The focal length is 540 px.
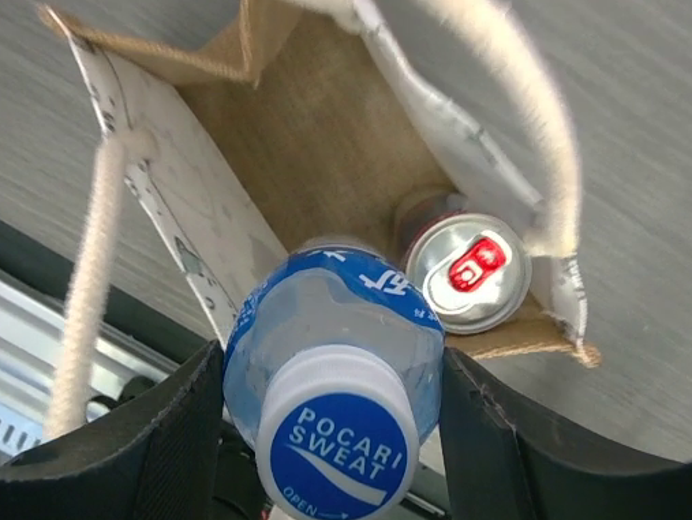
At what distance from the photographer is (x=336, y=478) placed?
9.8 centimetres

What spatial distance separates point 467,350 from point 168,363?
252mm

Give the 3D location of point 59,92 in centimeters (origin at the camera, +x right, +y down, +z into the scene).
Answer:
(-18.1, -10.6, 34.4)

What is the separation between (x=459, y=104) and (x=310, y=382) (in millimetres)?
280

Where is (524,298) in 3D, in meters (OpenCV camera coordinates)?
(0.080, 0.017, 0.240)

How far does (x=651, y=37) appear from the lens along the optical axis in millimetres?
324

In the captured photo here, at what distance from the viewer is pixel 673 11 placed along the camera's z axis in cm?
32.1

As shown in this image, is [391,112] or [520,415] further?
[391,112]

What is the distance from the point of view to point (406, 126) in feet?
1.121

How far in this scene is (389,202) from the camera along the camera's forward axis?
353 millimetres

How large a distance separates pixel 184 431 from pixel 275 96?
0.276 m

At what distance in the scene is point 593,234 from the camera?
1.160 ft

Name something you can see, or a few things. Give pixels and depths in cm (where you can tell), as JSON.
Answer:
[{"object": "bag", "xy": [300, 128], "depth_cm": 34.4}, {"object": "bottle", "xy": [337, 335], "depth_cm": 11.5}, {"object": "can", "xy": [470, 270], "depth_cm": 22.2}, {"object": "cream handles", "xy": [522, 89]}]

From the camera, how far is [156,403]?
0.324ft

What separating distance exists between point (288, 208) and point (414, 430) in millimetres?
270

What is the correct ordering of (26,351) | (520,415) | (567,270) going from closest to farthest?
(520,415)
(567,270)
(26,351)

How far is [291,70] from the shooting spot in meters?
0.336

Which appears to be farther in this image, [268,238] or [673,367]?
[673,367]
